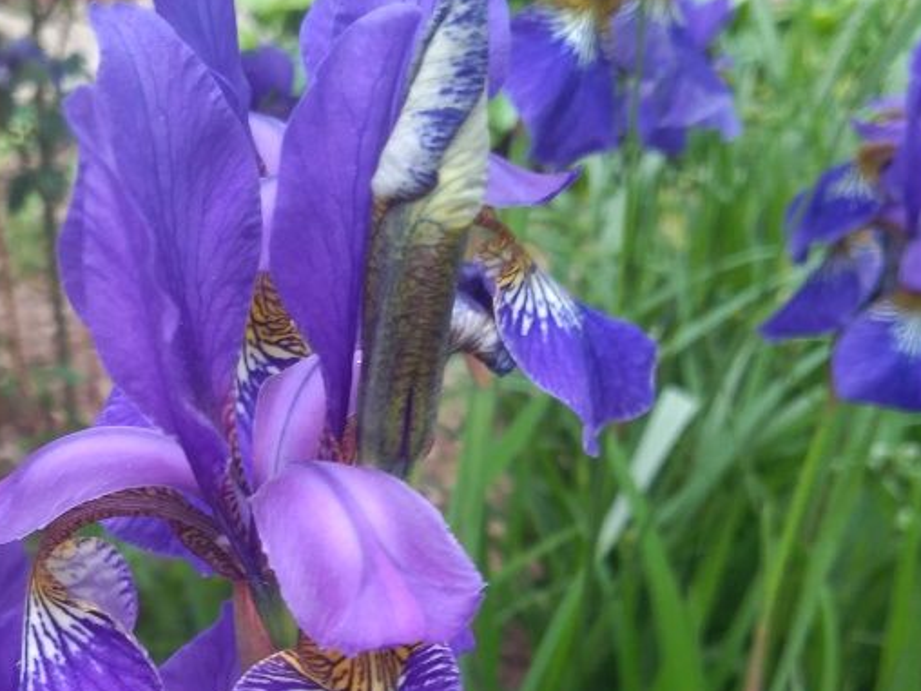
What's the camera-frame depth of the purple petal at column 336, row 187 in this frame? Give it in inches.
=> Relative to the camera, the purple petal at column 336, row 187 sits at a depth of 10.4 inches.
